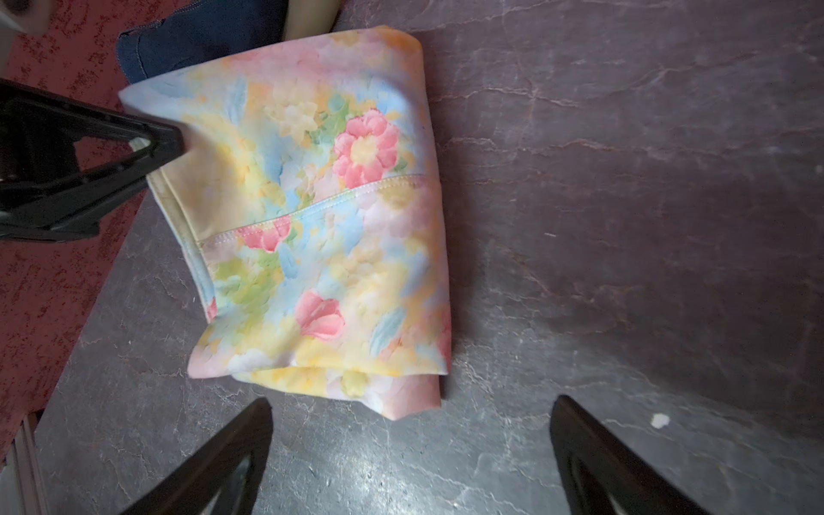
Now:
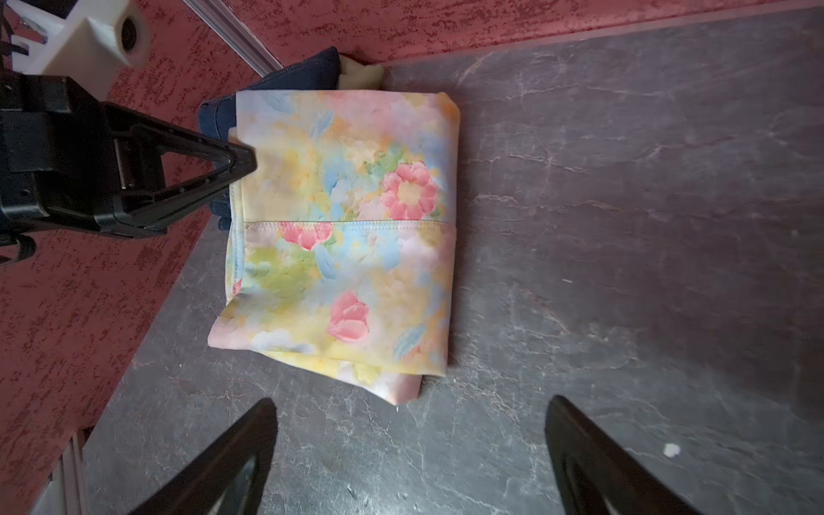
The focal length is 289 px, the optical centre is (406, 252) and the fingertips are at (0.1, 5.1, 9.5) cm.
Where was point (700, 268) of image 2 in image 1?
[704, 215]
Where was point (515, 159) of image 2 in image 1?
[494, 93]
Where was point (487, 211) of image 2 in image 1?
[461, 157]
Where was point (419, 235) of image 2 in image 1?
[382, 198]
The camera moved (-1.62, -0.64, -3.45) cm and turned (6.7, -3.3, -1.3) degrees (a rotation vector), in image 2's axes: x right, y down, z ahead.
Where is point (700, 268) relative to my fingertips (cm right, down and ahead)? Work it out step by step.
Same point in image 1: (704, 215)
Lens distortion: small
Corrected for the turn = (704, 215) rotated by (-6.7, 3.3, 1.3) degrees = (739, 255)
Disparity in x = 739 - 700 = 39 px
Pixels from centre = 739 - 406 = 333 px
Depth = (focal length * move right - pixels from centre * move ahead) / disparity = (289 * (-1.62) - 333 * (-3.45)) / 39 = (-468.18 - (-1148.85)) / 39 = 680.67 / 39 = 17.5 cm
Right of the camera = (x - centre x) * depth / focal length = (700 - 406) * 17.5 / 289 = 17.8 cm
Down from the camera = (y - centre y) * depth / focal length = (268 - 252) * 17.5 / 289 = 1.0 cm
From the fingertips = (right, down, depth) - fingertips = (17.8, 1.0, 17.5) - (0.1, 5.1, 9.5) = (17.7, -4.1, 8.0) cm
Between the fingers? no
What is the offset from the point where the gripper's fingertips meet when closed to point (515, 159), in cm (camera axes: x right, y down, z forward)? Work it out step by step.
Same point in image 1: (494, 93)
Lens distortion: small, but non-square pixels can throw off triangulation
Depth ≈ 26.1 cm
Right of the camera ≈ 9.8 cm
Down from the camera ≈ -7.8 cm
From the fingertips = (right, down, depth) - fingertips = (9.8, -7.8, 26.1) - (0.1, 5.1, 9.5) = (9.7, -12.9, 16.6) cm
Between the fingers? no
